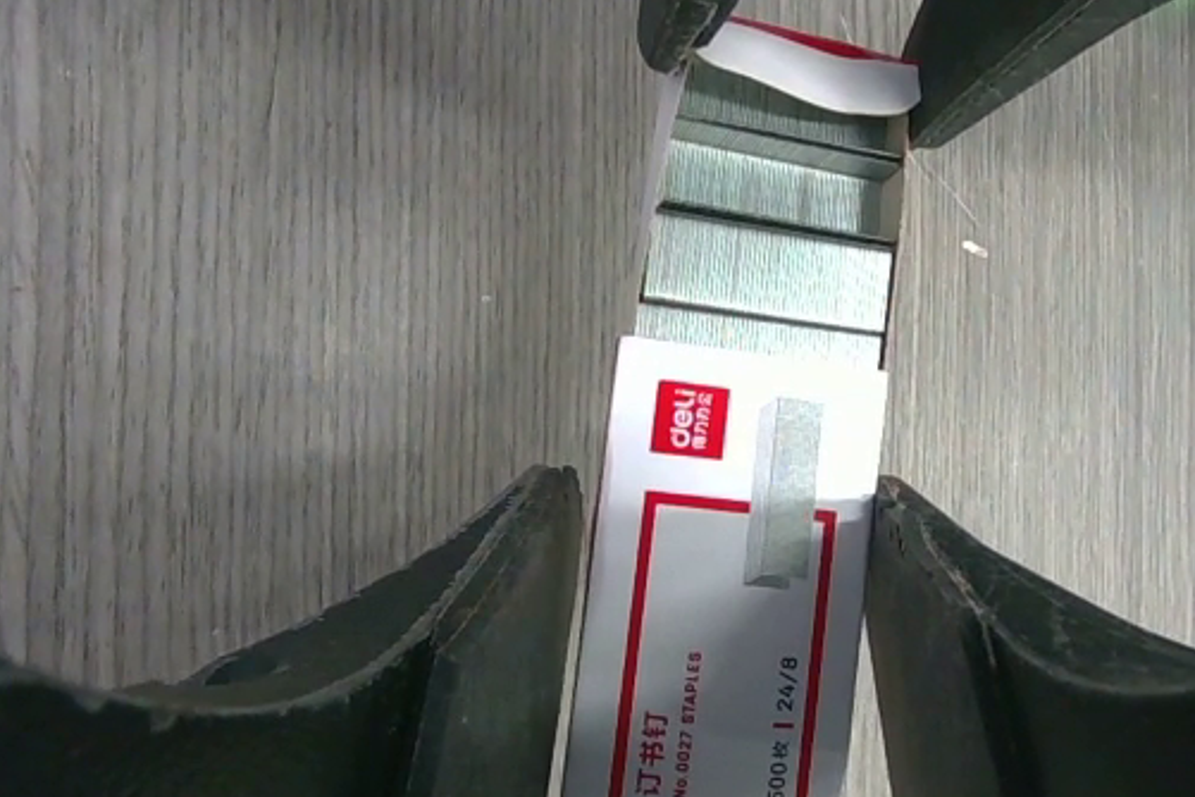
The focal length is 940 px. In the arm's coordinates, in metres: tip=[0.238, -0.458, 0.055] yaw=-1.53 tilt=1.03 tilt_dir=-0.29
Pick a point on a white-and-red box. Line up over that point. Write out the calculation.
White-and-red box: pixel (714, 693)
Spot straight below the gripper: (713, 489)
Gap right in the picture ≈ -0.011 m
Gap up in the picture ≈ -0.026 m
Picture right, in the arm's axes = (cos(yaw), sin(yaw)) = (cos(-1.53), sin(-1.53)) = (0.041, -0.999)
Picture up, in the arm's axes = (-sin(yaw), cos(yaw)) = (0.999, 0.041)
Move = gap right × picture right + gap up × picture up = -0.011 × (0.041, -0.999) + (-0.026) × (0.999, 0.041) = (-0.026, 0.010) m
Goal = tip + move = (0.238, -0.458) + (-0.026, 0.010) = (0.212, -0.448) m
Distance to move = √((-0.026)² + 0.010²) = 0.028 m
Lined up before the move (within 0.02 m)? 0.028 ≥ 0.02, so no
